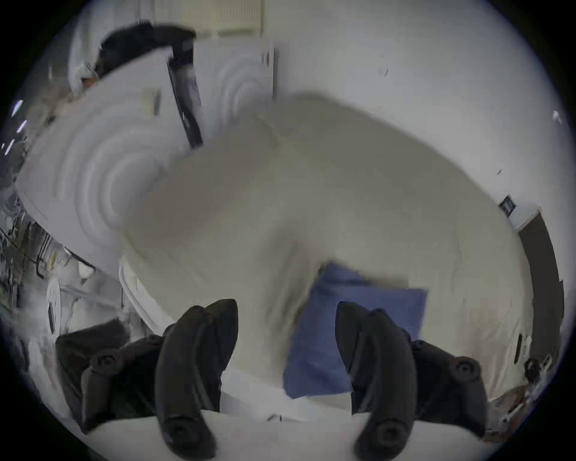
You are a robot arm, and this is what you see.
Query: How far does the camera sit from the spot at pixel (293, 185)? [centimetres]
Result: 41 centimetres
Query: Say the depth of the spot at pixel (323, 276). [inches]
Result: 12 inches
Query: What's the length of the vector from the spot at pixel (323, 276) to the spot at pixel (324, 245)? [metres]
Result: 0.07 metres
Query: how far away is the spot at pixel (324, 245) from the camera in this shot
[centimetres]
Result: 33 centimetres
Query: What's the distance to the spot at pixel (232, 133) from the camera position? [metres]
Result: 0.54 metres
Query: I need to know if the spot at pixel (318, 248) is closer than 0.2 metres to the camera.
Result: no
